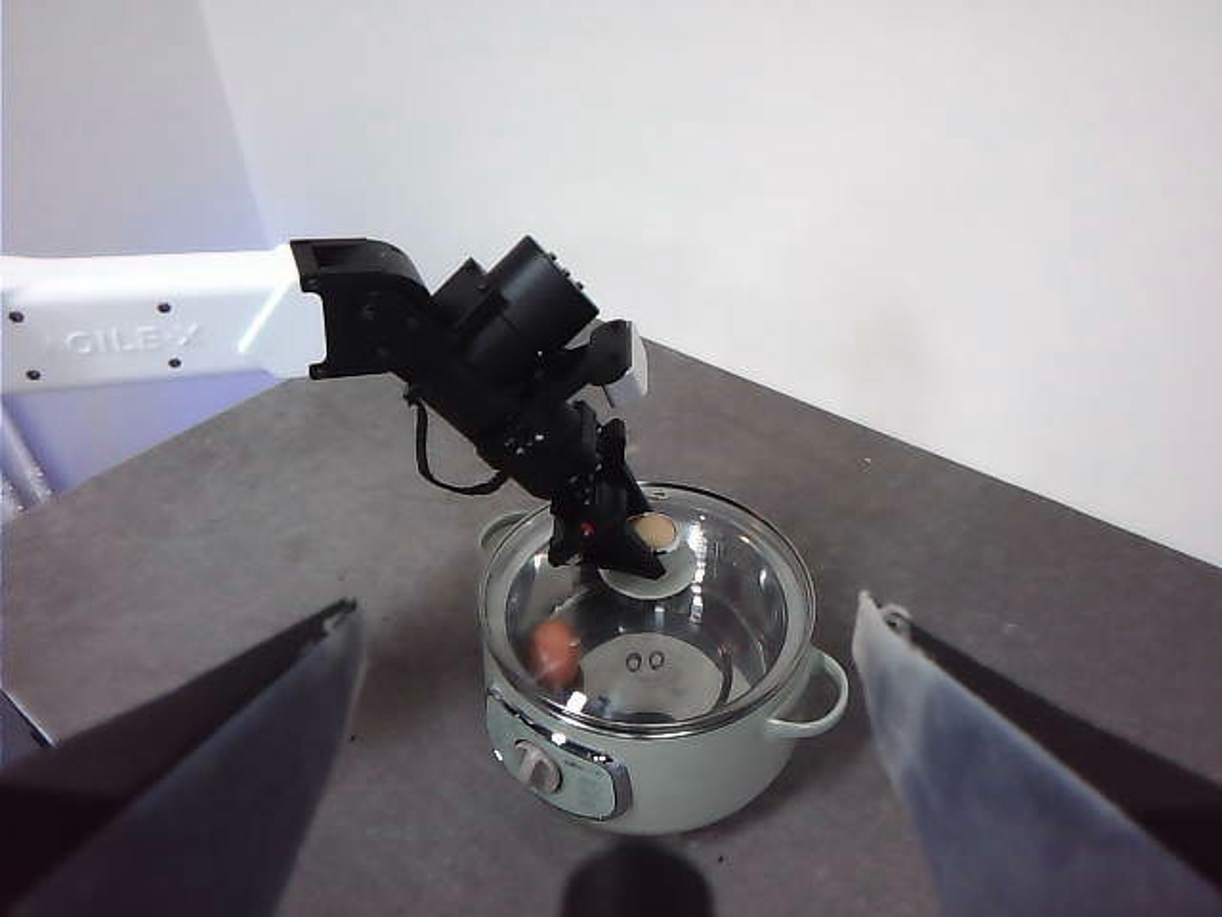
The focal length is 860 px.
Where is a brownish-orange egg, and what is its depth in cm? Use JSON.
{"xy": [554, 640], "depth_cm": 66.0}
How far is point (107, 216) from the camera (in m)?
1.271
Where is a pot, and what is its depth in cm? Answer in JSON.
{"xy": [655, 730], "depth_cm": 53.4}
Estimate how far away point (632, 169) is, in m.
1.009
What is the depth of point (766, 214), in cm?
93.5
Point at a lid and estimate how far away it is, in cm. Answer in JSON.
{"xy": [673, 654], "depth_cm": 70.1}
